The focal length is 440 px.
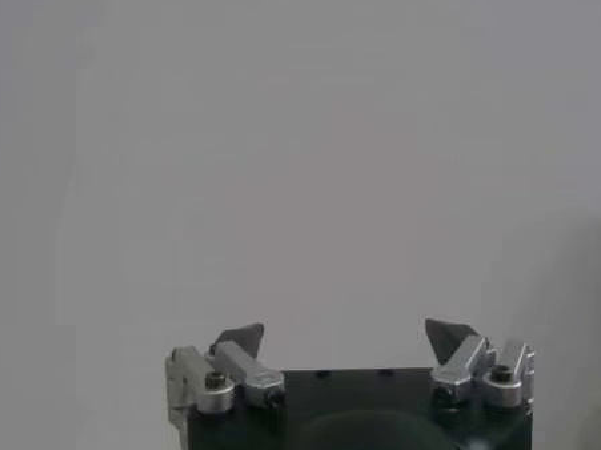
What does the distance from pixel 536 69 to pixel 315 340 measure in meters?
0.453

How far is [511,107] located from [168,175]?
0.430m

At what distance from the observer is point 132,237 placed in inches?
19.32

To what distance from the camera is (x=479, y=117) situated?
21.25 inches

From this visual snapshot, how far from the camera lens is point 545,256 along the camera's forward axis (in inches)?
20.97

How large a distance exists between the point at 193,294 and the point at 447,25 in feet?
1.484

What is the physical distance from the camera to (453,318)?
511 mm

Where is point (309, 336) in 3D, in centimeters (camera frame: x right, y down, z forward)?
(1.1, 12.6, 49.4)

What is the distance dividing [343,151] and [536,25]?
32.6 centimetres

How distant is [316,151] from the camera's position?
513 millimetres

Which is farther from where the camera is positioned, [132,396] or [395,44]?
[395,44]

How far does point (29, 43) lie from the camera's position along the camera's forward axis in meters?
0.498

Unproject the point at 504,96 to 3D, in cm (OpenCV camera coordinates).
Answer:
(26.3, -16.5, 54.9)

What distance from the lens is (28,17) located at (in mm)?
499

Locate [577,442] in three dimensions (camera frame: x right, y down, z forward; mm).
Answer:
(342, 270, 506)

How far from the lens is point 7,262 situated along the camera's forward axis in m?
0.483

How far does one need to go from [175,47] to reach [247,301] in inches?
11.56

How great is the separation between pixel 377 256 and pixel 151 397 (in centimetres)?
29.2

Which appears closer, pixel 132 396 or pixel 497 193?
pixel 132 396

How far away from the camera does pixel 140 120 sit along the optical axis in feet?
1.639
